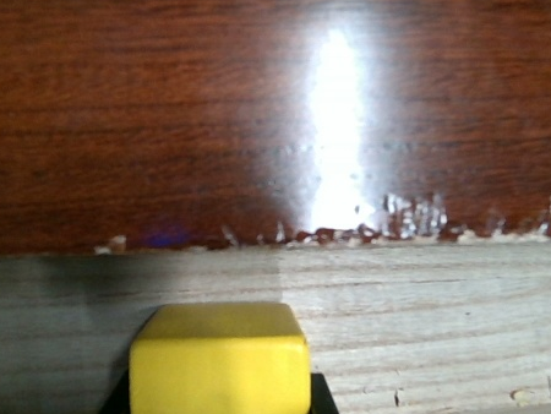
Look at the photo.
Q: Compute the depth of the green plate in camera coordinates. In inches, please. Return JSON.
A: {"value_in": null}
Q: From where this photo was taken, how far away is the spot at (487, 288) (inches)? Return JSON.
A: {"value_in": 7.7}
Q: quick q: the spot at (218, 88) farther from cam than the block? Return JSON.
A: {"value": false}
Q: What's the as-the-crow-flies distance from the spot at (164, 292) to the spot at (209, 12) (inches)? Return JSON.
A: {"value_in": 4.4}
